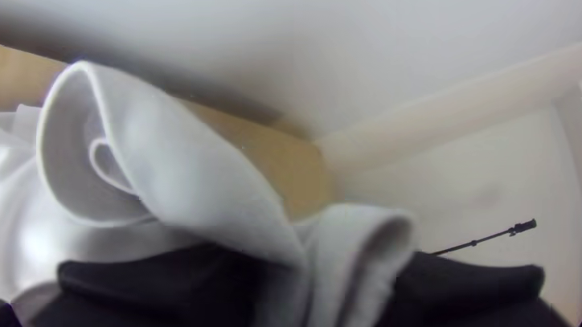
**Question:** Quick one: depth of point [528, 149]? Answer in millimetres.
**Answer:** Approximately 1243 millimetres.

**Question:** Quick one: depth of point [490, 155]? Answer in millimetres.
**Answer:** Approximately 1373 millimetres.

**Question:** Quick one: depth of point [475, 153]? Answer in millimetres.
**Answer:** Approximately 1426 millimetres.

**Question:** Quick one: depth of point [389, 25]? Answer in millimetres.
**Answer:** Approximately 420 millimetres.

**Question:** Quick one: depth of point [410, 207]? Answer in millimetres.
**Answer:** Approximately 1620 millimetres.

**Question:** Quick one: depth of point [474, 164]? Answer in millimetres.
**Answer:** Approximately 1426 millimetres.

